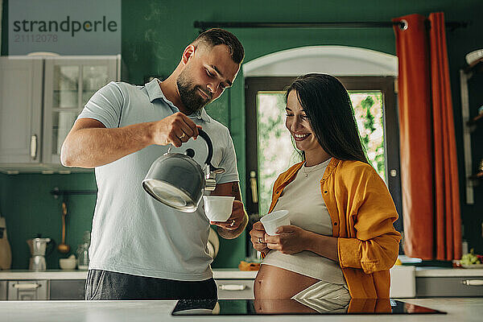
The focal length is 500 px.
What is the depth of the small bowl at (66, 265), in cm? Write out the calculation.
Edges: (59, 264), (76, 264)
True span ≈ 11.3 cm
Span in pixels = 76 − 59 = 17 px
Distance from the camera = focal length × true span / span in pixels = 500 × 11.3 / 17 = 332.4 cm
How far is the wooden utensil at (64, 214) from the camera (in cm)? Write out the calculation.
Edges: (63, 201), (63, 253)
True span ≈ 35.6 cm
Span in pixels = 253 − 201 = 52 px
Distance from the camera = focal length × true span / span in pixels = 500 × 35.6 / 52 = 342.3 cm
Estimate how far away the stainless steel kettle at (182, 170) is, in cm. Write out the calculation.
Edges: (208, 134), (151, 197)
True span ≈ 20.2 cm
Span in pixels = √((208 − 151)² + (197 − 134)²) = 85 px
Distance from the camera = focal length × true span / span in pixels = 500 × 20.2 / 85 = 118.8 cm
